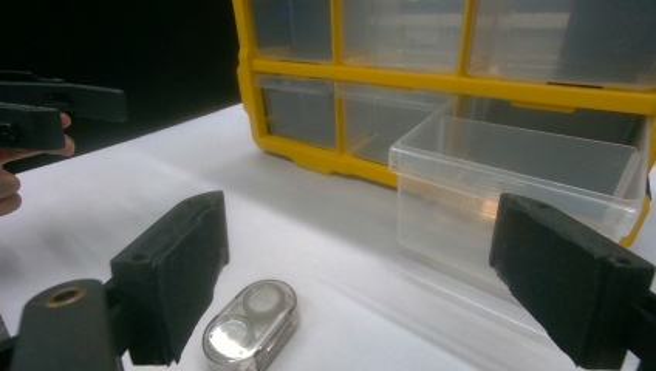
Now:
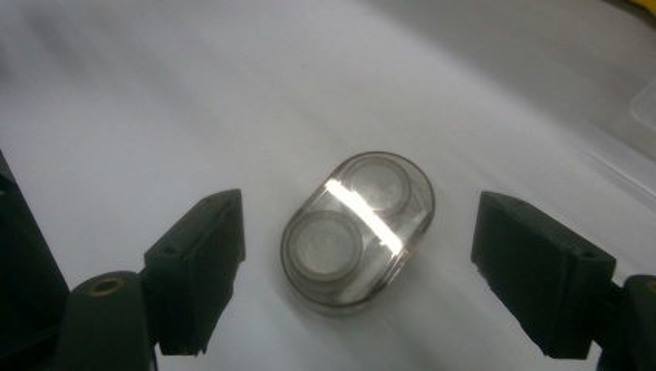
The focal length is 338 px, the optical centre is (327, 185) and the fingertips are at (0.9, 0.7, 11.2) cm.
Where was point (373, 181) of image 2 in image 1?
[261, 297]
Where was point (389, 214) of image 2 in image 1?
[269, 312]
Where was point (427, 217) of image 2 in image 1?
[293, 310]
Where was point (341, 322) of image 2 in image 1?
out of view
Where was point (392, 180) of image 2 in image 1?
[272, 294]
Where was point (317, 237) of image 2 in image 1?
[226, 330]
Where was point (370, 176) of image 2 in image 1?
[260, 295]
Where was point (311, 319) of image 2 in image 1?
out of view
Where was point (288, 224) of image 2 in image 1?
[208, 326]
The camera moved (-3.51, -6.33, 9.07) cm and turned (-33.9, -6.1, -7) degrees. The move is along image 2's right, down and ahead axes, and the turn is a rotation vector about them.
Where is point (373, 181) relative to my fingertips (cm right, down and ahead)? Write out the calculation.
Same point in image 1: (261, 297)
Lens distortion: small
With the camera's turn undone = (261, 297) rotated by (33.9, 6.1, 7) degrees = (299, 84)
Shift in y = 84 - 181 = -97 px
Pixels from centre = 84 - 185 = -101 px
Depth = (focal length * move down - pixels from centre * move ahead) / shift = (338 * (-6.33) - (-101) * 9.07) / (-97) = (-2139.54 - (-916.07)) / (-97) = -1223.47 / (-97) = 12.6 cm
Right of the camera = (x - centre x) * depth / focal length = (373 - 327) * 12.6 / 338 = 1.7 cm
Down from the camera = (y - centre y) * depth / focal length = (181 - 185) * 12.6 / 338 = -0.1 cm
Offset = (right, down, depth) - fingertips = (1.7, -0.1, 12.6) - (0.9, 0.7, 11.2) = (0.8, -0.8, 1.4) cm
Would closing now pinch that exact spot? no
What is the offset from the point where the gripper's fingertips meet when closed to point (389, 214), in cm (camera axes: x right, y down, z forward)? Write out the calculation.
Same point in image 1: (269, 312)
Lens distortion: small
With the camera's turn undone = (269, 312) rotated by (33.9, 6.1, 7) degrees = (306, 100)
Shift in y = 100 - 214 = -114 px
Pixels from centre = 100 - 185 = -85 px
Depth = (focal length * move down - pixels from centre * move ahead) / shift = (338 * (-6.33) - (-85) * 9.07) / (-114) = (-2139.54 - (-770.95)) / (-114) = -1368.59 / (-114) = 12.0 cm
Right of the camera = (x - centre x) * depth / focal length = (389 - 327) * 12.0 / 338 = 2.2 cm
Down from the camera = (y - centre y) * depth / focal length = (214 - 185) * 12.0 / 338 = 1.0 cm
Offset = (right, down, depth) - fingertips = (2.2, 1.0, 12.0) - (0.9, 0.7, 11.2) = (1.3, 0.3, 0.8) cm
Would closing now pinch that exact spot? maybe
